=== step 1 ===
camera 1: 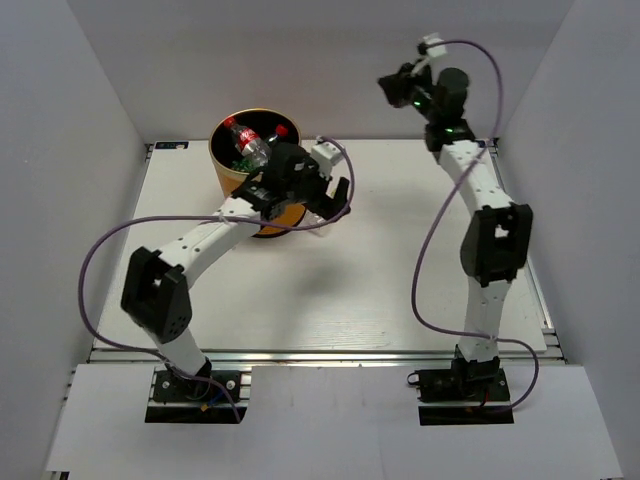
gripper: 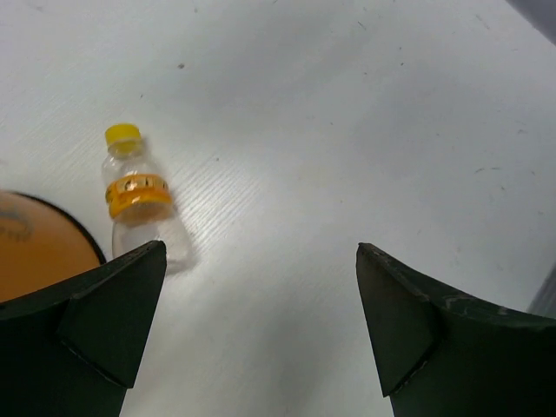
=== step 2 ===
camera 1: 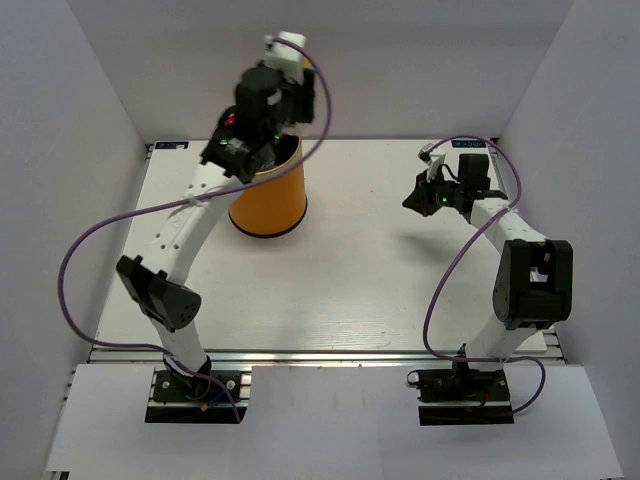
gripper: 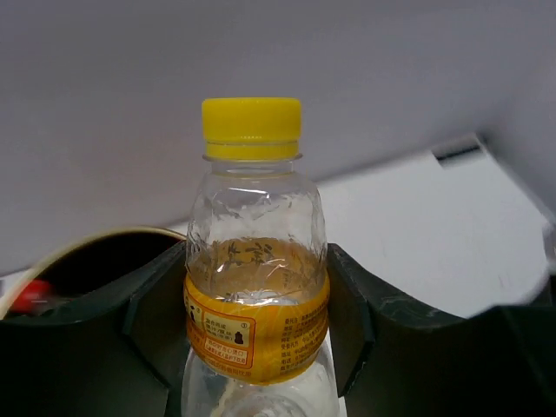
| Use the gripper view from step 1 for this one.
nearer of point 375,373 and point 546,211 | point 375,373 |
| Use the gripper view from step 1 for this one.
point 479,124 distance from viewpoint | 16.5 inches |
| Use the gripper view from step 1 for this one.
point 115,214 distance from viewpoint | 11.5 inches |
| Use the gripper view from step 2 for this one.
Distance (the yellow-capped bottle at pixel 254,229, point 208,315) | 1.2 inches |
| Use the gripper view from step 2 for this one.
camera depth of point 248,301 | 4.0 inches |
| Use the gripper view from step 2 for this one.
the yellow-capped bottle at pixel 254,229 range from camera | 4.4 inches |
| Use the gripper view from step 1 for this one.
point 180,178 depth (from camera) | 13.9 inches |
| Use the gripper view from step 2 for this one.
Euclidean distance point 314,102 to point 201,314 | 19.0 inches |
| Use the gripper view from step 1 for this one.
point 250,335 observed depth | 13.2 inches |
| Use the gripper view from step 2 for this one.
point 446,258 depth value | 22.7 inches |
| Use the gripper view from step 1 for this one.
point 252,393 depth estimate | 12.9 inches |
